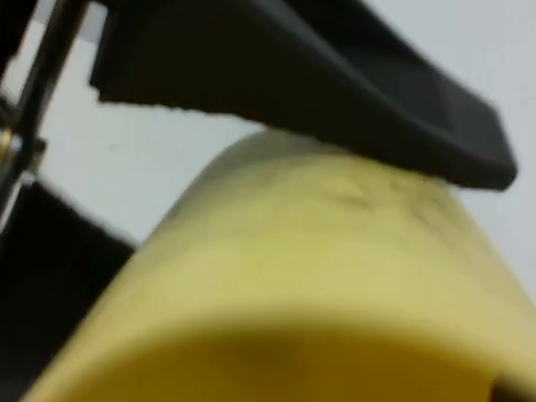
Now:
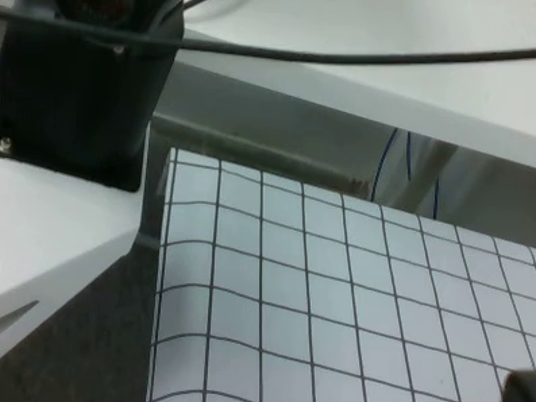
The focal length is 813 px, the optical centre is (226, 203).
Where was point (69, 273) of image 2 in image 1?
out of view
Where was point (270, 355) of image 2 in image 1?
out of view
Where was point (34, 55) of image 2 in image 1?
out of view
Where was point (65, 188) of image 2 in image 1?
out of view
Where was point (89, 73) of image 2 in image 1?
out of view
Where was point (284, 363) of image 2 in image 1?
out of view
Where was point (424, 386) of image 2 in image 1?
out of view
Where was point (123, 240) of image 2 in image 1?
out of view
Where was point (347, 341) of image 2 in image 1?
out of view
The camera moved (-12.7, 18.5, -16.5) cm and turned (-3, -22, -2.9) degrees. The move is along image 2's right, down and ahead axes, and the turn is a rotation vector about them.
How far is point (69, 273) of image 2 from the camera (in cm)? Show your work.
Same point in image 1: out of view, so can't triangulate
Depth ≈ 47.9 cm
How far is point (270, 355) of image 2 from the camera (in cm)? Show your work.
Same point in image 1: out of view, so can't triangulate
Depth ≈ 58.5 cm
